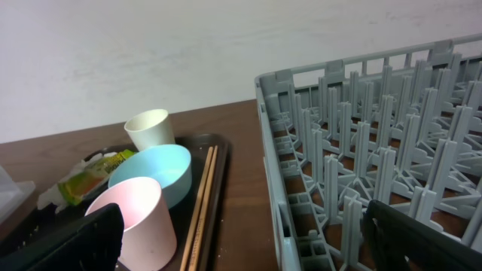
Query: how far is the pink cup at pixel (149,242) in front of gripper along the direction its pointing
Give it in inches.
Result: 3.6 in.
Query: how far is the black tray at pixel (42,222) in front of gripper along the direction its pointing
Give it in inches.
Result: 7.9 in.
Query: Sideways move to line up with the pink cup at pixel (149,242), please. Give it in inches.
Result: Left by 3.3 in.
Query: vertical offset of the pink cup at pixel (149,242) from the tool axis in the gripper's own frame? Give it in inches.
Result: Down by 4.5 in.
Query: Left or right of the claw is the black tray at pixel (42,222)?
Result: Left.
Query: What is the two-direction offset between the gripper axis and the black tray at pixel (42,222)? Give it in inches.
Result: Left by 11.6 in; down by 7.9 in.
